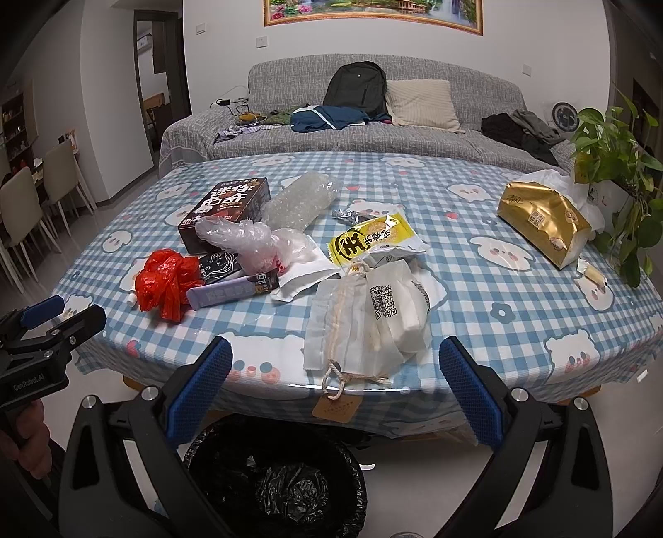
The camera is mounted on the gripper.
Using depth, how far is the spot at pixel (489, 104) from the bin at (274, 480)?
approx. 206.4 cm

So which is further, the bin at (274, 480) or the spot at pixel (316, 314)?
the bin at (274, 480)

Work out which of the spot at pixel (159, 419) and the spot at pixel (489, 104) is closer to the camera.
the spot at pixel (159, 419)

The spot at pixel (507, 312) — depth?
approx. 23.2 cm

